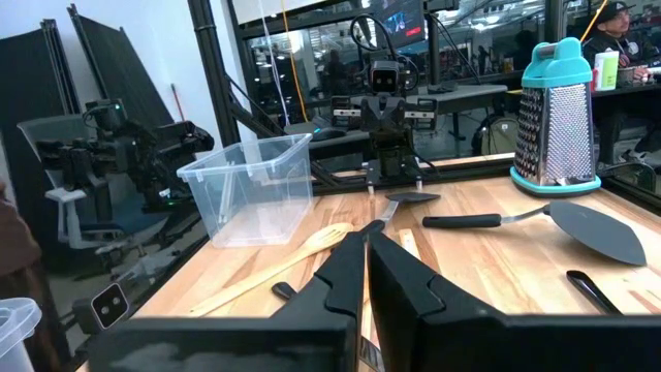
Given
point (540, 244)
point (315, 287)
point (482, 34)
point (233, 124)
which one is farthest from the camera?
point (482, 34)

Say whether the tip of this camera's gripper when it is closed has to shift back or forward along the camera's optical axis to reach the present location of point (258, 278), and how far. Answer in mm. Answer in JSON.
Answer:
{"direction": "forward", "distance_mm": 369}

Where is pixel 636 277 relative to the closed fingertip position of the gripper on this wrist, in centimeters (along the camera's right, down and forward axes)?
(32.0, 8.2, 25.5)

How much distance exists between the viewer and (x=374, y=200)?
70.7 centimetres

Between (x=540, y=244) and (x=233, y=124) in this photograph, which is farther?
(x=233, y=124)

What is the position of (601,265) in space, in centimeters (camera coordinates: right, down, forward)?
(31.4, 9.4, 39.2)

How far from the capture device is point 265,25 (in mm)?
3817

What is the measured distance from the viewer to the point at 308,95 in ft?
13.054

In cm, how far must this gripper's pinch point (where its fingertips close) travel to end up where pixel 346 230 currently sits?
47.4

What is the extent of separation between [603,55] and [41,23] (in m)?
3.764

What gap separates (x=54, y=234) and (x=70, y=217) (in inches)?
38.35

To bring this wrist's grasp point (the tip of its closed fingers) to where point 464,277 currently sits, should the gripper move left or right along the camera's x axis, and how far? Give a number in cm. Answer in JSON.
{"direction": "right", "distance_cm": 14.7}

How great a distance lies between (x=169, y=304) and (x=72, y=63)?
9.102ft

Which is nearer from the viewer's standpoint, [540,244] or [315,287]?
[315,287]

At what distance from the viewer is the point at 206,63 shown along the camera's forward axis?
715 mm

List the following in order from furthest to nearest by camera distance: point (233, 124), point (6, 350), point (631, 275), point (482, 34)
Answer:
point (482, 34)
point (233, 124)
point (631, 275)
point (6, 350)

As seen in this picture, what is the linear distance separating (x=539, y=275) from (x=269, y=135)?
1.939 ft

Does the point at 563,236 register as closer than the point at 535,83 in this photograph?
Yes

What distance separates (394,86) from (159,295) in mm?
497

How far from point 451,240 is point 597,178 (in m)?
0.305

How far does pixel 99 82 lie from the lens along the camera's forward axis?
2408 millimetres

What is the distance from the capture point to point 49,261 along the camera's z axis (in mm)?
2539

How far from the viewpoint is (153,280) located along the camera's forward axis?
50.4 cm

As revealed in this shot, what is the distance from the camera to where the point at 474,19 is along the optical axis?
350.5cm

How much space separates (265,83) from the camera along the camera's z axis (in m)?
3.977

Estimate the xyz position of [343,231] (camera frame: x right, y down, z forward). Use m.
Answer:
(0.012, 0.079, 0.577)

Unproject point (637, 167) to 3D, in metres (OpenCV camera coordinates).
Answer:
(0.528, -0.032, 0.580)
